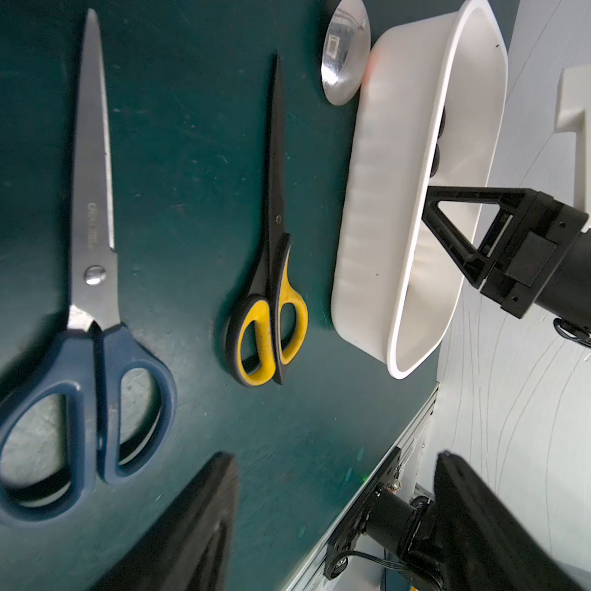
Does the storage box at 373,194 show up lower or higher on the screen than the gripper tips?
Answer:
higher
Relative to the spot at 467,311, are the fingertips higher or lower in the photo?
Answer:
lower
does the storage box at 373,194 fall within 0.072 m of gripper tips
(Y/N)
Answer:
N
